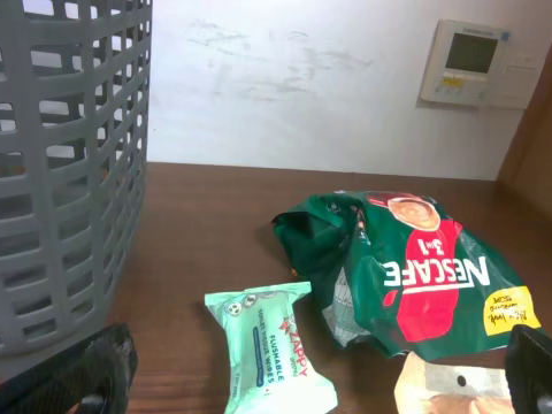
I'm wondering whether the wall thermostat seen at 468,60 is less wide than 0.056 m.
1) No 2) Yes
1
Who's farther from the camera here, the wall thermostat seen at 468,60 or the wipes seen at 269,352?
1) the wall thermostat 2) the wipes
1
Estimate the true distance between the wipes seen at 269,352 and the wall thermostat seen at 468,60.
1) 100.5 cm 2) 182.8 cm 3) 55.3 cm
3
